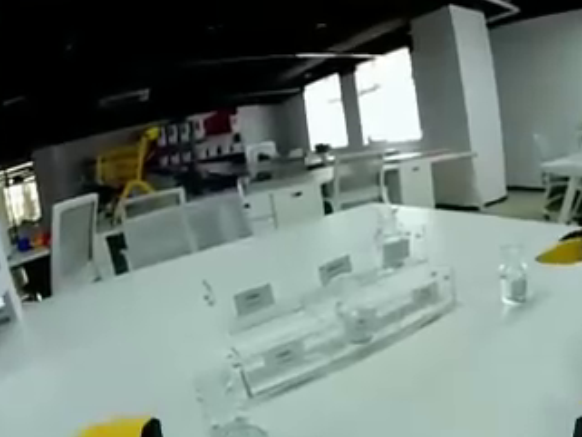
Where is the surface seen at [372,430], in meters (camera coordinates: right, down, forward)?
(0.071, 0.204, 0.324)

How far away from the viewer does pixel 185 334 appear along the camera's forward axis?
0.632 metres

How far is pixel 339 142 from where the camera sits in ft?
19.128

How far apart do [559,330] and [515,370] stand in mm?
110

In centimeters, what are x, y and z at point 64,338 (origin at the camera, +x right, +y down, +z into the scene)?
(-49.3, 23.8, 68.5)

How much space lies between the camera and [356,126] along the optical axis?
5702 millimetres

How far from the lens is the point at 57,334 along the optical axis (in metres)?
0.711

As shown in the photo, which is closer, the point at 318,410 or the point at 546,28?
the point at 318,410

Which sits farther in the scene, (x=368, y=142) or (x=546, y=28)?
(x=368, y=142)

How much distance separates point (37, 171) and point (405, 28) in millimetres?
5543

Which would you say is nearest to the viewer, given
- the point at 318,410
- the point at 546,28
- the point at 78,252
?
the point at 318,410

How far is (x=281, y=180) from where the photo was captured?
3571 millimetres

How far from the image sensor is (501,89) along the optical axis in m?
4.723

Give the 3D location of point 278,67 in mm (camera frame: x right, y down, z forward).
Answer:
(-274, -2409, 5877)

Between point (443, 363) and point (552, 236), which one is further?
point (552, 236)

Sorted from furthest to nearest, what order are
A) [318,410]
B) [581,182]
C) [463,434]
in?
1. [581,182]
2. [318,410]
3. [463,434]

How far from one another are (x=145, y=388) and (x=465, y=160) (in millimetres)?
4390

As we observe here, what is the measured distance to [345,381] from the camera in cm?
41.7

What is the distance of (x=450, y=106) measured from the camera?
13.795 feet

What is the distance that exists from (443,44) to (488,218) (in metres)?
3.929

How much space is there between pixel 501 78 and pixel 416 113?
4.622ft

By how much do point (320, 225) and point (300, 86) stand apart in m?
5.142

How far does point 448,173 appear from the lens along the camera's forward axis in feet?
14.312
